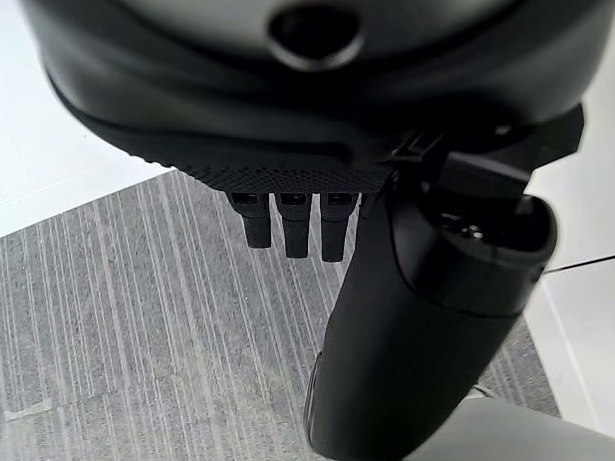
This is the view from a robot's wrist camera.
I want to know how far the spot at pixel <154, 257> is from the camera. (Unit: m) 0.59m
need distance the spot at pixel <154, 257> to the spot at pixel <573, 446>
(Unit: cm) 63cm
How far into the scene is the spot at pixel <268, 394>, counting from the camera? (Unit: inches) 20in
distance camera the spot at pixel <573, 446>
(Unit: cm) 10cm
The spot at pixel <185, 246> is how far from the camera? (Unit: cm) 58cm
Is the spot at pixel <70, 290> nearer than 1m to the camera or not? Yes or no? Yes
